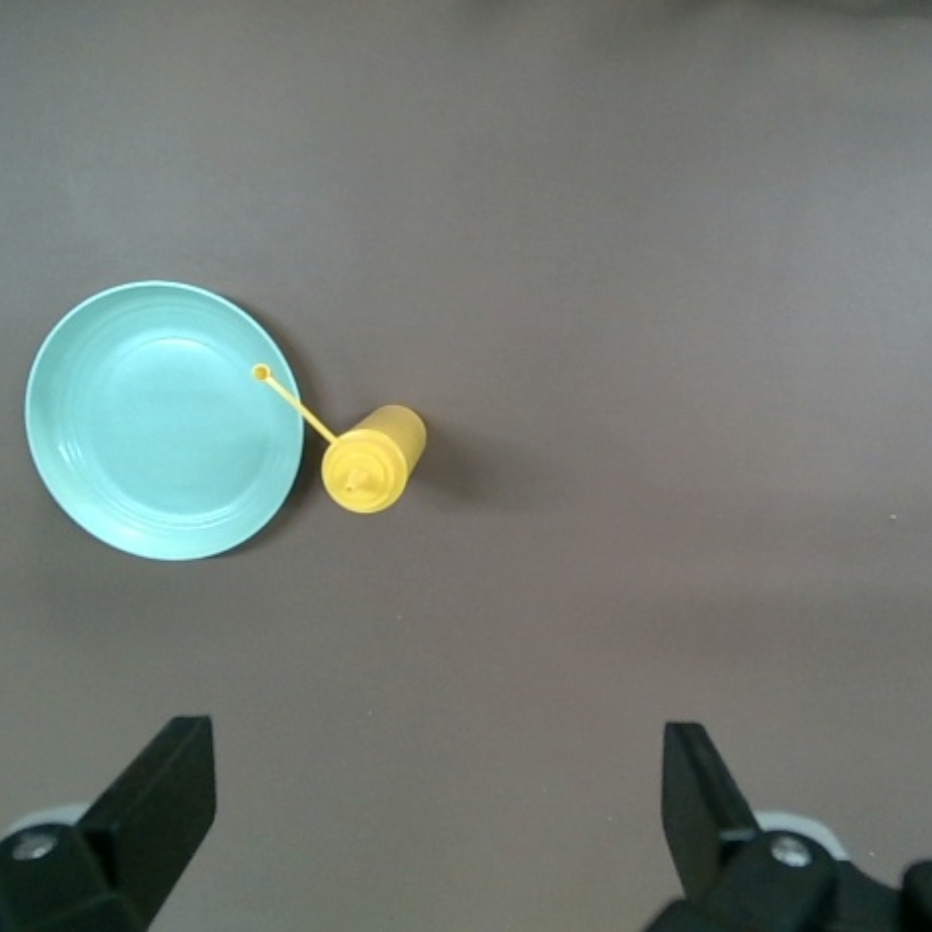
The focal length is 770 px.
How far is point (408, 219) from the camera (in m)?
0.541
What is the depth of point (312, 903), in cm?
62.9
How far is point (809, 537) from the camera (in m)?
0.576
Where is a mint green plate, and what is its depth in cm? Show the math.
Pixel: (165, 450)
Edges: (164, 283), (164, 559)
Apparent span = 559 - 283 = 276 px
Physical span ~ 19.8 cm
Distance from the camera = focal length * physical span / apparent span = 770 * 19.8 / 276 = 55.2 cm
